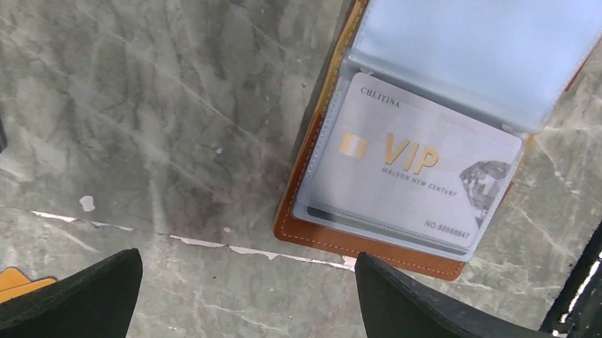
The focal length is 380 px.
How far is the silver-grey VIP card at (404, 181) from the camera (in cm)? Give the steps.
True size ≈ 6.2 cm
Opposite edges: (381, 239), (437, 104)
Apparent size = √((437 - 381)² + (239 - 104)²) = 146 px
Distance = focal length × true size / apparent size = 380 × 6.2 / 146 = 16.1 cm
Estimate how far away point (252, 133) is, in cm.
16.2
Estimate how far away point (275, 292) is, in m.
0.191
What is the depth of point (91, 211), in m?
0.165
